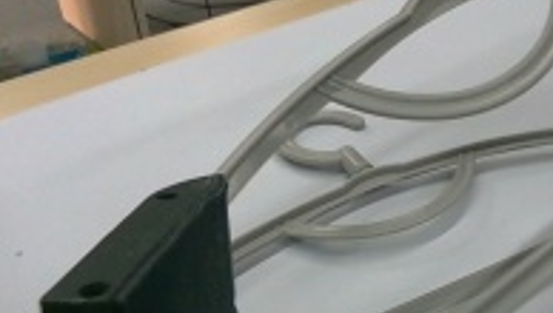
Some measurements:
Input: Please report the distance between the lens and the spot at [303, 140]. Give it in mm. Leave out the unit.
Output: 394
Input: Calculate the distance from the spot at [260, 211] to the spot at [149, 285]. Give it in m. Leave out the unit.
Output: 0.268
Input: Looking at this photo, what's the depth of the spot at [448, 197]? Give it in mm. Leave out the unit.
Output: 323
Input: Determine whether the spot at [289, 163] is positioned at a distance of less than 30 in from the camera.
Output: Yes.
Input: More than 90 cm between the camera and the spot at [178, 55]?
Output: No.
